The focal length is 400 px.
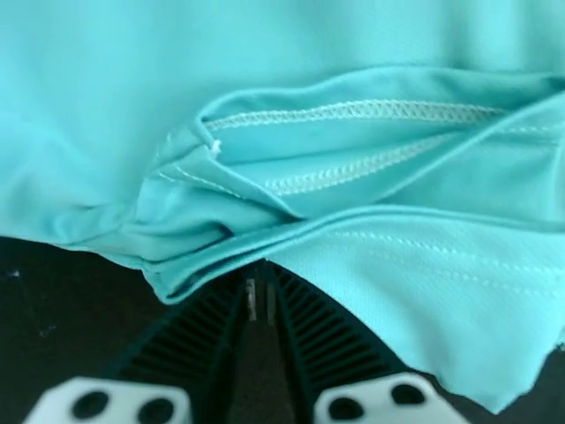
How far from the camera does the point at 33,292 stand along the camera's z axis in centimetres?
17.3

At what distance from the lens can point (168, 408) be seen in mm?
73

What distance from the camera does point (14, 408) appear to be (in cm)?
21.0

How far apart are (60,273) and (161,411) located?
0.118m

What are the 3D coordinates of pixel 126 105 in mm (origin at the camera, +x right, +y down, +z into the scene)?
(-54, -36, 144)

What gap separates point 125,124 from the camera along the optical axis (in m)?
0.146

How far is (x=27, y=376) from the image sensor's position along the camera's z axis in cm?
19.8

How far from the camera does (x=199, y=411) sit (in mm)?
76

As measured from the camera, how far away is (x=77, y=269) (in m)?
0.166

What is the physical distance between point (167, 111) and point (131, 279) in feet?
0.235

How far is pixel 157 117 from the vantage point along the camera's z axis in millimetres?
145

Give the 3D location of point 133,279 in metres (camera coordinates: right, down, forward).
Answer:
(-0.060, 0.030, 0.167)

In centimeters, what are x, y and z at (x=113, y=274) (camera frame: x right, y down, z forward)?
(-6.8, 2.8, 16.7)

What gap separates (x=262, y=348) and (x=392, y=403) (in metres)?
0.113

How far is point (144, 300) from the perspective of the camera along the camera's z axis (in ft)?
0.565
